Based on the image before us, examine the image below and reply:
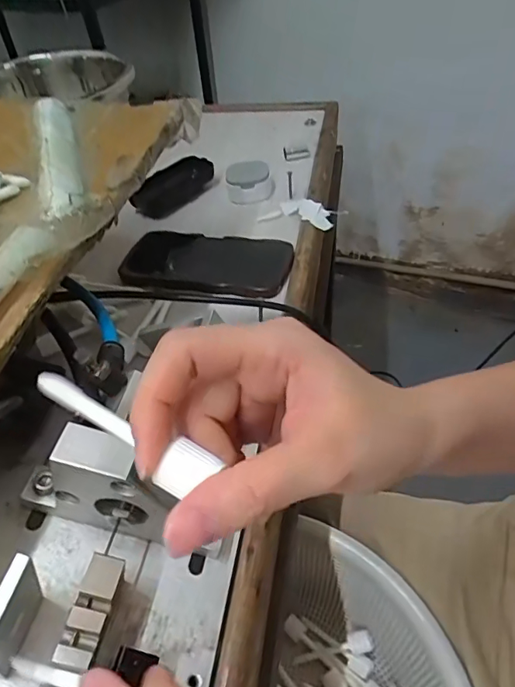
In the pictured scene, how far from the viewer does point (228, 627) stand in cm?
25.5

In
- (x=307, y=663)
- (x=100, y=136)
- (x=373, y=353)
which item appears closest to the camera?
(x=100, y=136)

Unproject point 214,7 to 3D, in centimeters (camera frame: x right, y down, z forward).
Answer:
(-13.1, -102.3, 149.2)

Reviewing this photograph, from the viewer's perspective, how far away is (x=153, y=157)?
0.365m

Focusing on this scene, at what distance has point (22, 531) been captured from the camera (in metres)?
0.260

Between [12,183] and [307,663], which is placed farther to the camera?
[307,663]

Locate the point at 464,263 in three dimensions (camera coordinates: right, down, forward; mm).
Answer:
(608, -235, 1438)

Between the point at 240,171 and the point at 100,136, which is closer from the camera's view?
the point at 100,136

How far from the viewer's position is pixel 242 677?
0.244 meters

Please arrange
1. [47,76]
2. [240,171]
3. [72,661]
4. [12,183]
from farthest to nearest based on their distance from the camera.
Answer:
[47,76] > [240,171] > [12,183] > [72,661]

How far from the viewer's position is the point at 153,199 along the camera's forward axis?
1.970 ft

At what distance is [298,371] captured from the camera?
17.6 centimetres

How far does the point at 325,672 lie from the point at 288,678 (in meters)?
0.036

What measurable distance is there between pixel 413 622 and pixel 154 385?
0.376 m

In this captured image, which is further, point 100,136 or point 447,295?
point 447,295

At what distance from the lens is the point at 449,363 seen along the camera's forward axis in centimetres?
150.1

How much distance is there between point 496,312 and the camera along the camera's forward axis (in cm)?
143.5

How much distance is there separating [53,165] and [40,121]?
76 millimetres

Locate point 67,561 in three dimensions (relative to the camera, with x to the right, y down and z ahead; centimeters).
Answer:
(-9.9, 11.3, 25.4)

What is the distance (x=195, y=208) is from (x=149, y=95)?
3.436ft

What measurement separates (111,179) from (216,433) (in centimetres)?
22.3

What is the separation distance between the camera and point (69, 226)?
0.922 feet

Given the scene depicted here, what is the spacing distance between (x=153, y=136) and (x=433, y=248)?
4.107ft
